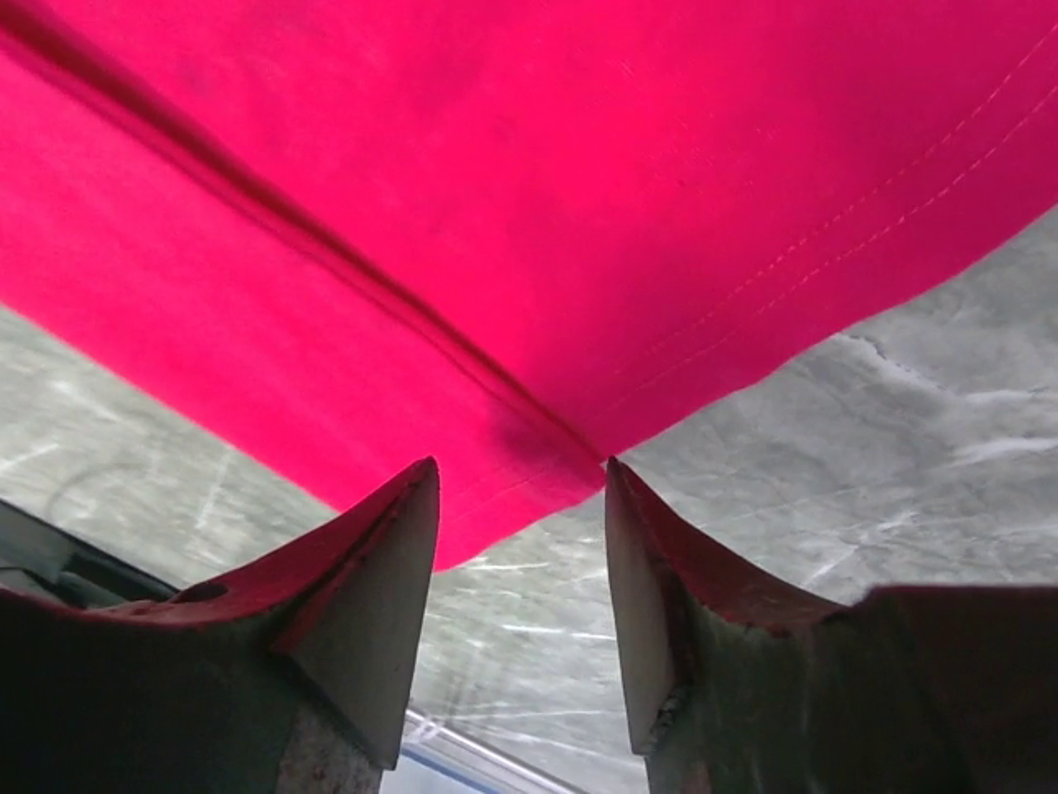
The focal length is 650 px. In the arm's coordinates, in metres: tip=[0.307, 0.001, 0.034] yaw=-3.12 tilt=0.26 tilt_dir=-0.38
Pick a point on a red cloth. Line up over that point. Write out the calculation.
Red cloth: pixel (486, 235)
Where the gripper would land: (540, 411)
Error right in the picture ≈ -0.011 m
Error up in the picture ≈ 0.048 m
Picture right, in the arm's axes = (cos(yaw), sin(yaw)) = (cos(-3.12), sin(-3.12)) = (-1.000, -0.022)
Picture up, in the arm's axes = (-sin(yaw), cos(yaw)) = (0.022, -1.000)
Move = error right * picture right + error up * picture up = -0.011 * (-1.000, -0.022) + 0.048 * (0.022, -1.000) = (0.012, -0.048) m
Target = tip + move = (0.307, 0.001) + (0.012, -0.048) = (0.319, -0.047) m
Distance to move = sqrt(0.012^2 + (-0.048)^2) = 0.049 m
Lined up already (within 0.02 m)? 0.049 >= 0.02, so no
